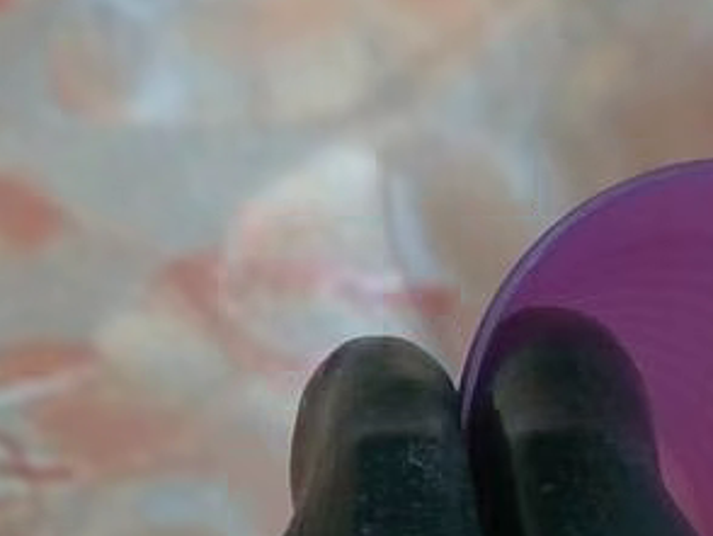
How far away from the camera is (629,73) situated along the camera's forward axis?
0.893 feet

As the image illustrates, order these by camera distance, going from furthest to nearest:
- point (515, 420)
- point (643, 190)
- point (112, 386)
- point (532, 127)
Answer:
point (532, 127) > point (112, 386) > point (643, 190) > point (515, 420)

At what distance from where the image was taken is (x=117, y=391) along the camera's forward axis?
20.5 cm

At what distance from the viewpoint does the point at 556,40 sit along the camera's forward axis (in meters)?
0.276

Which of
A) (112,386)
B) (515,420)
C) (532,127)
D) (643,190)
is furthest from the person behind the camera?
(532,127)

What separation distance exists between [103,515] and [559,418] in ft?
0.444

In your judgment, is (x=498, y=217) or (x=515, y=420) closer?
(x=515, y=420)

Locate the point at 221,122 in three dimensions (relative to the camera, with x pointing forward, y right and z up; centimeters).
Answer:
(24.8, -3.3, 3.5)

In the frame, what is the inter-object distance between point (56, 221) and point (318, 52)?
3.26 inches

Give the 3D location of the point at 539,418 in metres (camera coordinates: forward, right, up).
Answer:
(0.078, 0.015, -0.012)

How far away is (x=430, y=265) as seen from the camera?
231 mm

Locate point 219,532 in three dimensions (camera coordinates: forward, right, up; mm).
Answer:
(191, -27, -52)

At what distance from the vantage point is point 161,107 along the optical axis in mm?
248

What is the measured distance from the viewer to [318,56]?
10.37 inches

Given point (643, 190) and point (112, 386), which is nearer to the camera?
point (643, 190)

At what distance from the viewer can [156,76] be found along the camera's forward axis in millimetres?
254

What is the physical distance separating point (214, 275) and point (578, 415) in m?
0.154

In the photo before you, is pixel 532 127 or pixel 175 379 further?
pixel 532 127

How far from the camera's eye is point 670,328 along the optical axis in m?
0.130

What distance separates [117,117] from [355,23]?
0.070m

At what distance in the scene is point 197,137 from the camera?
245 mm

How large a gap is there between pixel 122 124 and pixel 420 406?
17.9 centimetres

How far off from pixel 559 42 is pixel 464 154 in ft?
0.167
